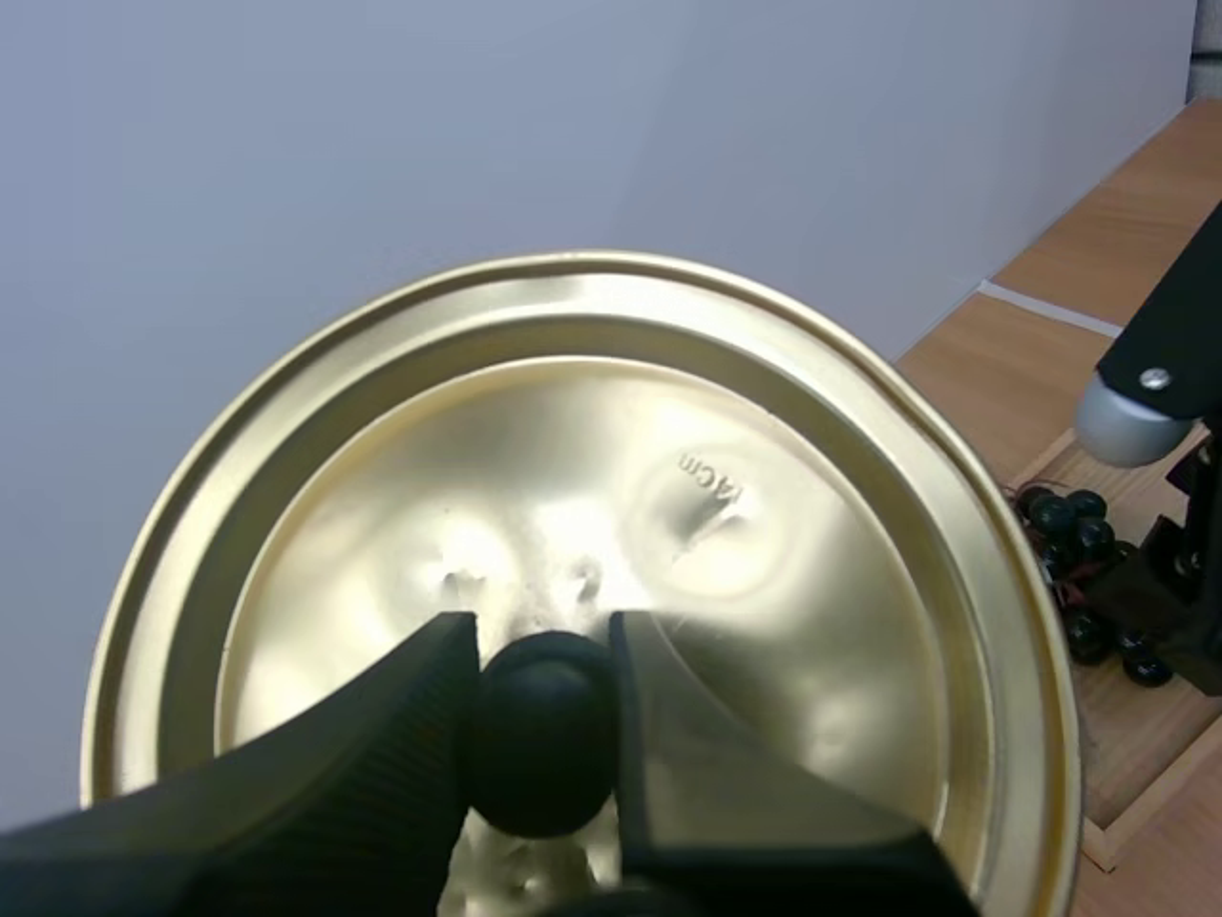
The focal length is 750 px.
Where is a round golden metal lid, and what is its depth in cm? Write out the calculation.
Location: (548, 440)
Opposite edges: (158, 502), (1051, 614)
Size in pixels = √((1051 − 158)² + (614 − 502)²) = 900 px
Physical size ≈ 16.1 cm
Depth = focal length × physical size ÷ size in pixels = 750 × 16.1 ÷ 900 = 13.4 cm
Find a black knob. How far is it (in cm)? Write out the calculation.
Location: (541, 740)
Opposite edges: (540, 635), (540, 837)
Size in pixels = 837 − 635 = 202 px
Physical size ≈ 2.9 cm
Depth = focal length × physical size ÷ size in pixels = 750 × 2.9 ÷ 202 = 10.8 cm
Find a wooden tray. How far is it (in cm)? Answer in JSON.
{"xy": [1148, 736], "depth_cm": 35.6}
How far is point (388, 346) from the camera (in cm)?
14.5
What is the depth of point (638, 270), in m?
0.141
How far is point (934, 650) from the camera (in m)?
0.133
